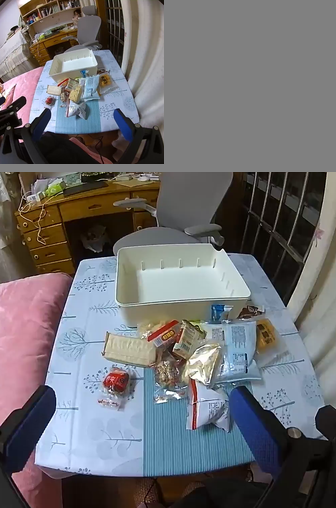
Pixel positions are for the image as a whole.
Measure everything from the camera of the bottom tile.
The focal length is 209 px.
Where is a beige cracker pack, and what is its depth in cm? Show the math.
Location: (128, 350)
Endpoints: (104, 346), (156, 355)
Size in pixels = √((156 - 104)² + (355 - 346)²) = 53 px
Physical size ≈ 11.3 cm
Distance from the camera = focal length · physical size / size in pixels = 209 · 11.3 / 53 = 44.6 cm
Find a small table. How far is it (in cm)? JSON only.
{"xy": [91, 437], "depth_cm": 35.1}
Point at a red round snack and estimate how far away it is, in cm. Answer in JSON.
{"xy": [115, 381], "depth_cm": 38.8}
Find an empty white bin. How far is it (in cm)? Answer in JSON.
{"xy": [175, 283], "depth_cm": 59.6}
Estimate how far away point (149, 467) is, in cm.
31.1
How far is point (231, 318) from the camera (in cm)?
49.0
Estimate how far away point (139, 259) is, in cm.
61.0
